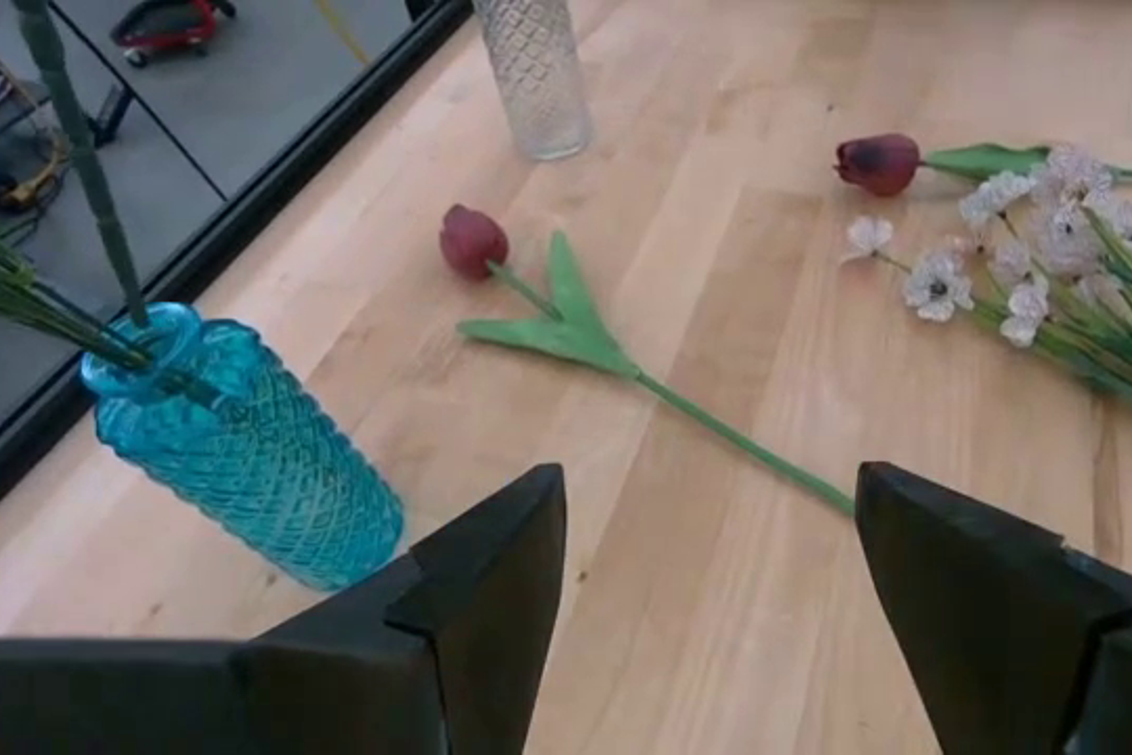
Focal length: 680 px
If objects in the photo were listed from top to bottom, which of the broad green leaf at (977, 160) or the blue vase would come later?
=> the blue vase
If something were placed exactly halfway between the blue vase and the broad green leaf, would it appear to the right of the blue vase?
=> yes
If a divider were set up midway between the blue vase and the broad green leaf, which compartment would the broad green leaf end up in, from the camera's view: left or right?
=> right
